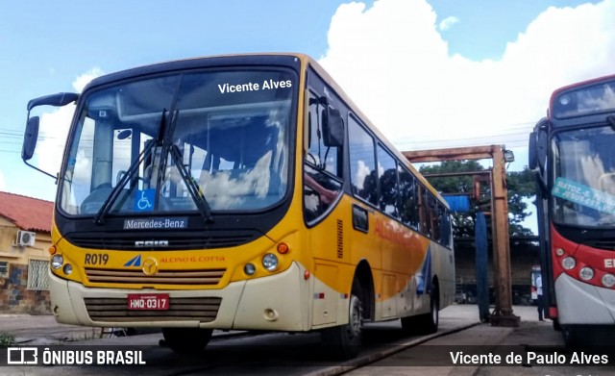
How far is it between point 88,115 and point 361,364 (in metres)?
4.19

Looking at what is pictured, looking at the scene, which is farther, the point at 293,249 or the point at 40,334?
the point at 40,334

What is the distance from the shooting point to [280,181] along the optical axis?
19.1 ft

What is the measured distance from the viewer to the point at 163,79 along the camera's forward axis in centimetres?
658

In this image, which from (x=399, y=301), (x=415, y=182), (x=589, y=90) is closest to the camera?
(x=589, y=90)

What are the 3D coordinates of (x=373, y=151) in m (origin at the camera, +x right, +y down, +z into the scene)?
(0.96, -0.53, 9.08)

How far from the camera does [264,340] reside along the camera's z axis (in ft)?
33.7

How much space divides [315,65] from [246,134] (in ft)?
4.30

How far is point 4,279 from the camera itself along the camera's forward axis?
22469 millimetres

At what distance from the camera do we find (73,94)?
7.07m

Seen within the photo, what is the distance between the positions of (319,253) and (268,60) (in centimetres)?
205

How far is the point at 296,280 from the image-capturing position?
5.62 meters

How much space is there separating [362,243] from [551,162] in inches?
104

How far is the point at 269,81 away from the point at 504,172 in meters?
13.2

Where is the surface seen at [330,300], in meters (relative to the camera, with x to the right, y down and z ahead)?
(0.23, 1.16, 6.39)

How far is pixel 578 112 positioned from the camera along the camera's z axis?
8008 millimetres

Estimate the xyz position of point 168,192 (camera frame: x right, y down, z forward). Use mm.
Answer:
(-1334, 46, 5957)

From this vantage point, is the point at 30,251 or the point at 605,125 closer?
the point at 605,125

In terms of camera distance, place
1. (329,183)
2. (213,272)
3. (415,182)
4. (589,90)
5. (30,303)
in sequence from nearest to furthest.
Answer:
1. (213,272)
2. (329,183)
3. (589,90)
4. (415,182)
5. (30,303)

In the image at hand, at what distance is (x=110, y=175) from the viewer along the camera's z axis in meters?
6.36

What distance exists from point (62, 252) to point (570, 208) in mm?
5792

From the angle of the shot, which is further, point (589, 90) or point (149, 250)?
point (589, 90)

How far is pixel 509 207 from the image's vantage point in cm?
4441
